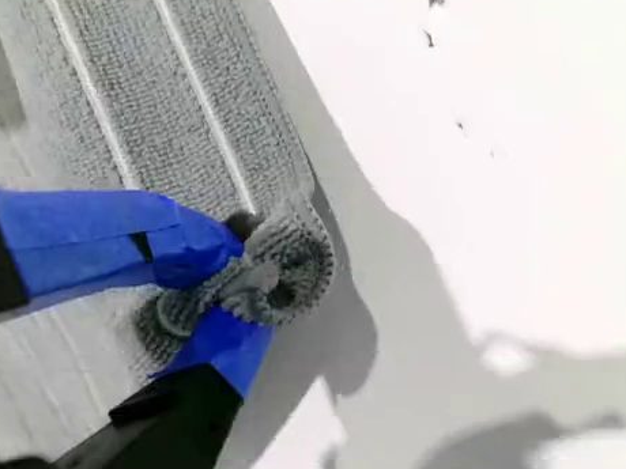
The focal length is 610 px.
What's the depth of pixel 497,56 in this frame, in centimetres? Roughly is fine. Reply in plain English.
The depth is 12 cm.

what is distance of pixel 312,10 to the camera
(Unit: centimetres) Roughly is fine. Reply in plain English.
That's 14 cm.

Pixel 497,56 and pixel 623,238: distance, in centimetres? Roughly is fine. Reply in plain English.
Roughly 5 cm in a straight line.

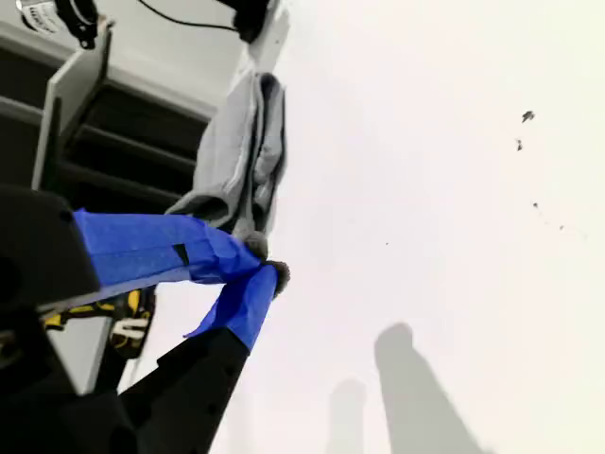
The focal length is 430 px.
What's the depth of pixel 559,340 in this frame, in centimetres? Roughly is fine. Reply in plain English.
The depth is 9 cm.

what is distance of pixel 324,366 to the camera
(Unit: centimetres) Roughly is fine. Reply in plain English.
That's 17 cm.

Pixel 531,390 and pixel 334,235: distance, in centimetres? Roughly is fine. Reply in plain English.
Roughly 11 cm in a straight line.

